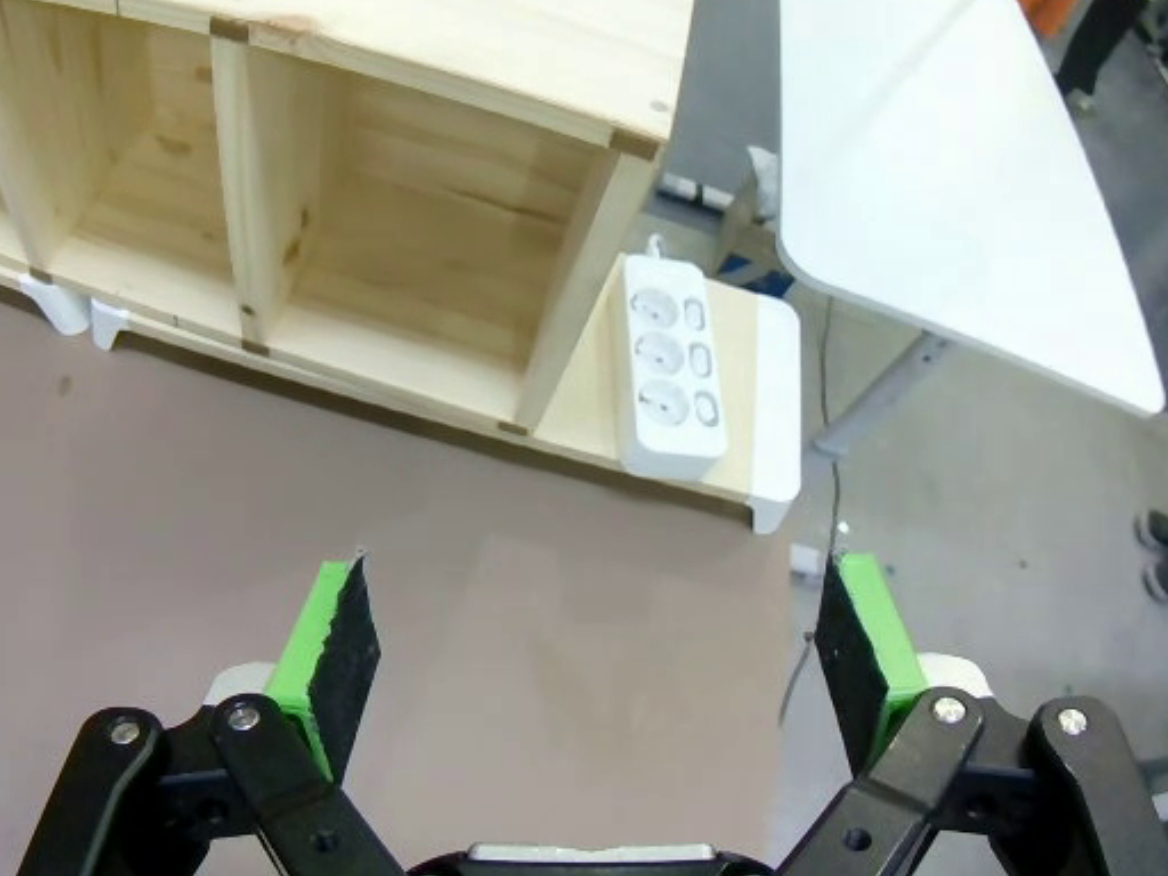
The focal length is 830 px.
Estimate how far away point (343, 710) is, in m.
0.114
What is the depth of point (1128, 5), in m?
2.736
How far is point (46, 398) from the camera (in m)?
0.543
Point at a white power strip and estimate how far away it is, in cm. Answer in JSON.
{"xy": [674, 366], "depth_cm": 59.6}
